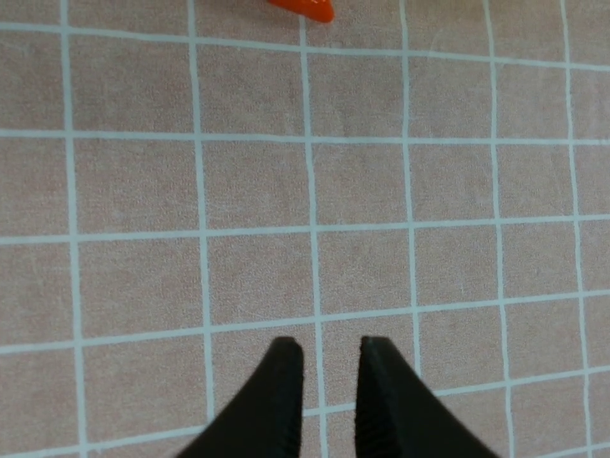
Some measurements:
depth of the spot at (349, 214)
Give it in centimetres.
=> The spot at (349, 214) sits about 26.1 centimetres away.
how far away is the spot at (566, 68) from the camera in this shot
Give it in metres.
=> Maybe 0.307 metres.
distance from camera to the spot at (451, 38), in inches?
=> 11.2 inches, roughly.
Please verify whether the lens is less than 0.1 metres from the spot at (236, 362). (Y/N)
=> N
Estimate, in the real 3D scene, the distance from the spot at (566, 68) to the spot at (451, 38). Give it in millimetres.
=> Looks like 72 millimetres.
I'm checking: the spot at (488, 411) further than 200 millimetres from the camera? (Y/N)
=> Y
